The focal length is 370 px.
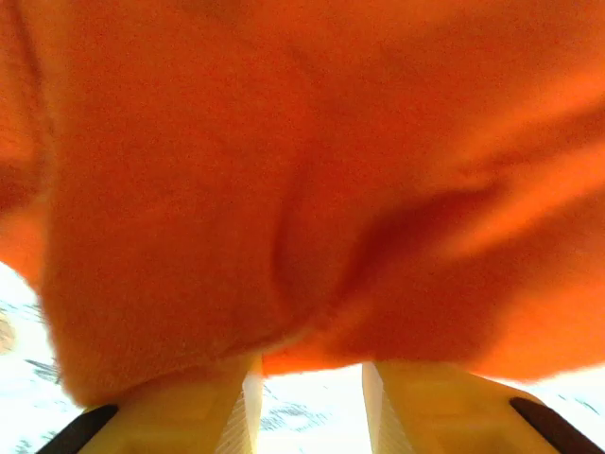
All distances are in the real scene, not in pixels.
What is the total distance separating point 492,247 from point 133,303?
0.280 feet

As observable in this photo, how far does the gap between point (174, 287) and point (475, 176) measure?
0.074 metres

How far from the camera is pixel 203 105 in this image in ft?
0.255

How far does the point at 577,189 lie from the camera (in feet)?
0.266

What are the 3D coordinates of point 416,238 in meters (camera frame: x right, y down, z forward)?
(0.026, 0.003, 0.085)

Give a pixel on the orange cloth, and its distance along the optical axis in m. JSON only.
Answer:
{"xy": [283, 188], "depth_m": 0.084}

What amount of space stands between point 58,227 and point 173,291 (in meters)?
0.031

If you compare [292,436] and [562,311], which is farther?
[292,436]

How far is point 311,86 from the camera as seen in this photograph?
0.076 meters

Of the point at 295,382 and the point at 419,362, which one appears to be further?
the point at 295,382

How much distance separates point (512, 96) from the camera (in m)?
0.075

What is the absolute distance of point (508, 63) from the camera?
7.3 centimetres

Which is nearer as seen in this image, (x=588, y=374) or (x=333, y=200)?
(x=333, y=200)

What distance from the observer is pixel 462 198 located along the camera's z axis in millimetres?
82

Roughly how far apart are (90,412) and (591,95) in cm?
11.1

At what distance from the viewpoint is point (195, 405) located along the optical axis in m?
0.064

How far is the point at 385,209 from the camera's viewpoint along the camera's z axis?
0.084m

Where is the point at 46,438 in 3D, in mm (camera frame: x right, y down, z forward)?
(-107, 87, 150)
